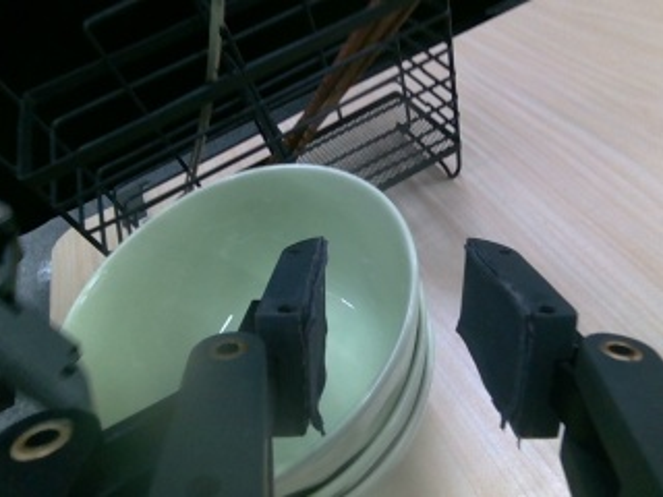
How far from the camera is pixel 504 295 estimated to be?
0.262 feet

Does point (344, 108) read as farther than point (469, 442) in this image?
Yes

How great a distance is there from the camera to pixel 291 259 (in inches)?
3.59

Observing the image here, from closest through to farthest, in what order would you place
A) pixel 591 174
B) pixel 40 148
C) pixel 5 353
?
pixel 5 353
pixel 591 174
pixel 40 148

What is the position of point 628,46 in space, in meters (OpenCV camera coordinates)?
(0.229, -0.156, 0.331)

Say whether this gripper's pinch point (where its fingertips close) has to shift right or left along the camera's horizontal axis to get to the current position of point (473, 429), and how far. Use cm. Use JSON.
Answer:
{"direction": "right", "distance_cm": 4.9}

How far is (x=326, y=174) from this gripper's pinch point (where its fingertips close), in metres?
0.070

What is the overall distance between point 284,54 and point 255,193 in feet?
0.198

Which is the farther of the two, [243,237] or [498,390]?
[243,237]

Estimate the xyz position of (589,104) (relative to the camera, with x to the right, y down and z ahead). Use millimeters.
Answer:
(181, -101, 304)

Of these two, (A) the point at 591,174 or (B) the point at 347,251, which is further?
(A) the point at 591,174

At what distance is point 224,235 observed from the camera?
0.643 feet

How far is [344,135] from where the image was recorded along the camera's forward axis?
34.8cm

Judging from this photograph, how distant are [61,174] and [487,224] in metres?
0.218

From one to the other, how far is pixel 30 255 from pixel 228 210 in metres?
1.553

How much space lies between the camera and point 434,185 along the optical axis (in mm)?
297

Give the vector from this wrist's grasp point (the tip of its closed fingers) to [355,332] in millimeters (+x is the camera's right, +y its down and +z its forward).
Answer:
(-4, 33, 97)

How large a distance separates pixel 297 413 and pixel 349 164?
0.268 m

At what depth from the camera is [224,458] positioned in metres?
0.049

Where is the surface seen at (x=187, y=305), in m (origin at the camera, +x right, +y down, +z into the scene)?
(-0.062, 0.025, 0.197)

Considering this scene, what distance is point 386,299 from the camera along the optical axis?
185 millimetres

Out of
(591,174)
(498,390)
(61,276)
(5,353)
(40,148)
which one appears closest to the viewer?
(498,390)

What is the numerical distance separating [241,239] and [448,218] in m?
0.137

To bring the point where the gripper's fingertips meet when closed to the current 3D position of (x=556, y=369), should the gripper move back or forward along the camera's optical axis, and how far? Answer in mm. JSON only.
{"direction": "back", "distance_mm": 39}

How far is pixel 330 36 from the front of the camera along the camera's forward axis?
19.2 centimetres

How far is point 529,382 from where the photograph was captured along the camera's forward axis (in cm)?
7.4

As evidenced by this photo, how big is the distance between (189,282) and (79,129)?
1.102 meters
